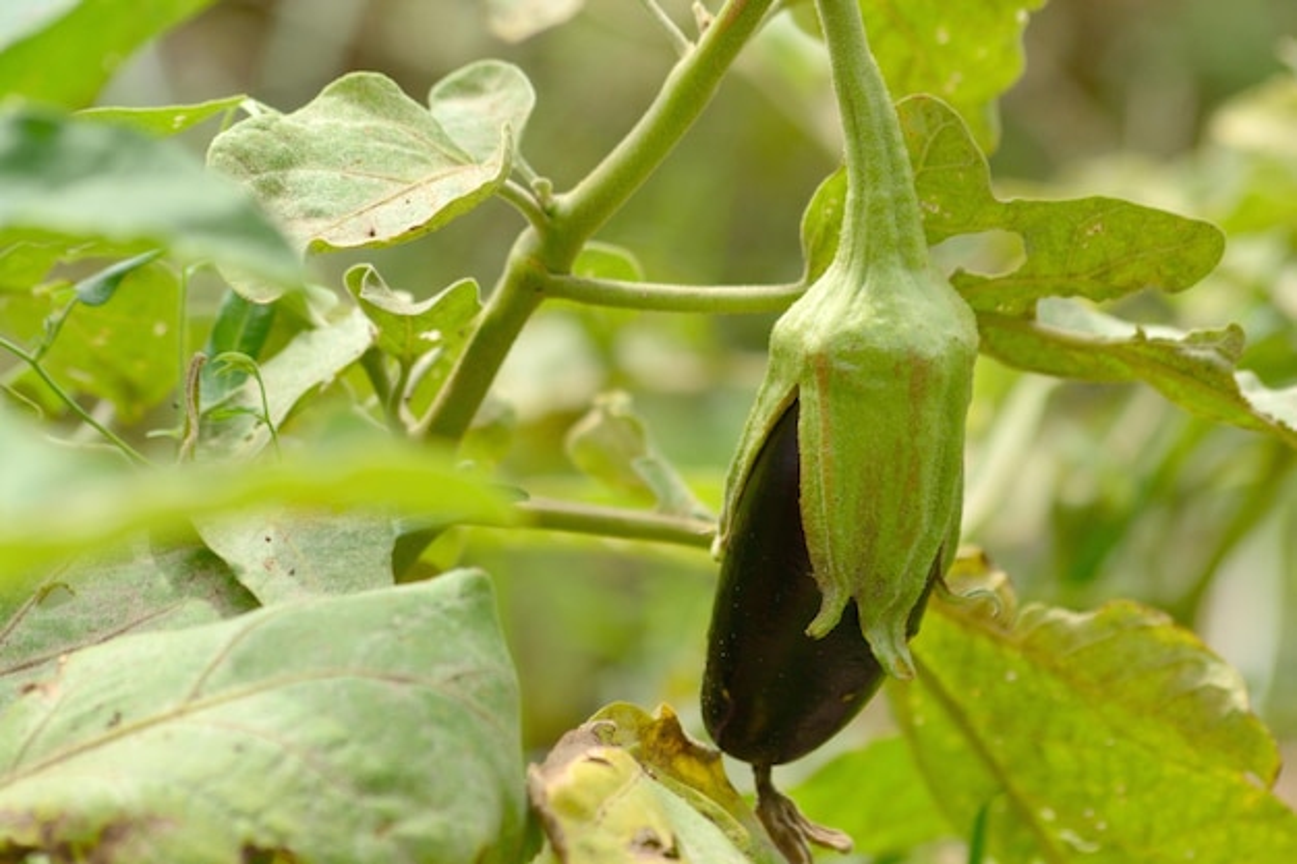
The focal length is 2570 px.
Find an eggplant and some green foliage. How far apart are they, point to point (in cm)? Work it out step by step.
Eggplant: at (773, 620), depth ≈ 46.4 cm
Green foliage: at (378, 156), depth ≈ 46.7 cm
Offset across the image ≈ 11.0 cm
Depth offset = 46.7 - 46.4 = 0.3 cm
Distance = √(offset across the image² + depth offset²) = √(11.0² + 0.3²) = 11.0 cm
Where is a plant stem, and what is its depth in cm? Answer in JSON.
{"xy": [672, 295], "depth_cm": 48.9}
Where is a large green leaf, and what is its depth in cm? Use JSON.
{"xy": [1043, 228], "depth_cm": 49.6}
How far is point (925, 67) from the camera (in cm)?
57.3
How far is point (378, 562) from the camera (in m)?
0.441
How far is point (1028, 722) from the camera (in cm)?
56.3
